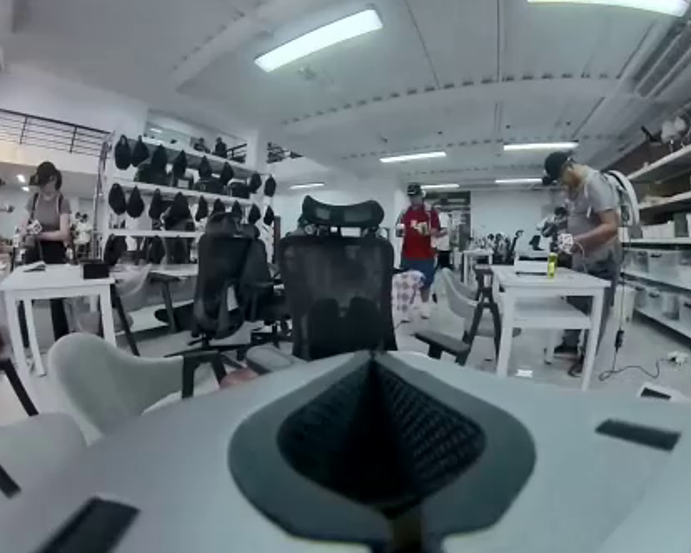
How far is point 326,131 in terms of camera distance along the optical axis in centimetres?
387.1

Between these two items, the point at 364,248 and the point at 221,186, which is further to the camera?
the point at 221,186

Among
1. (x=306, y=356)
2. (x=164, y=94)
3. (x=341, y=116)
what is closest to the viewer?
(x=306, y=356)

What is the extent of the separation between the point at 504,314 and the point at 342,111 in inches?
135.16

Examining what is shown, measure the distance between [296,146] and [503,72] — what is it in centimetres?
348.7

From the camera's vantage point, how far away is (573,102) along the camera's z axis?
208.8 centimetres

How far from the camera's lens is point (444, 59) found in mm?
1894

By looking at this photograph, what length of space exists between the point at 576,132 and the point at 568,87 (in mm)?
1822

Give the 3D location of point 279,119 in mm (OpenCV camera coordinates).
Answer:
(-1129, -2503, 3551)

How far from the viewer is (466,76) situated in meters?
2.129

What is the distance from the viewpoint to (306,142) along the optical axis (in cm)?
425.7

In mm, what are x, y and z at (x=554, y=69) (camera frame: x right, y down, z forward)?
(2289, -2187, 1611)

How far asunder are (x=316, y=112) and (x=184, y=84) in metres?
1.909

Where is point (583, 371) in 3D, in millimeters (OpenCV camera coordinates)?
(1277, 591, 1040)

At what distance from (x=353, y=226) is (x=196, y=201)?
224.8cm

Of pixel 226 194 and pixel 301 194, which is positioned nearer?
pixel 226 194

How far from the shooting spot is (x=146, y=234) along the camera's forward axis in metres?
2.007

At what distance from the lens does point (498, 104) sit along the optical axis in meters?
2.592

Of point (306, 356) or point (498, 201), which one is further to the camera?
point (498, 201)

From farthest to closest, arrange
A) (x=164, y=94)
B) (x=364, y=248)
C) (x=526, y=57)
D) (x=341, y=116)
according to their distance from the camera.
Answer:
(x=341, y=116), (x=164, y=94), (x=526, y=57), (x=364, y=248)

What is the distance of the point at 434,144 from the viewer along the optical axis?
432.2cm

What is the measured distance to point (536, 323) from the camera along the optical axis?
1143mm

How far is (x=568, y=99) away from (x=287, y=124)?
14.123 feet
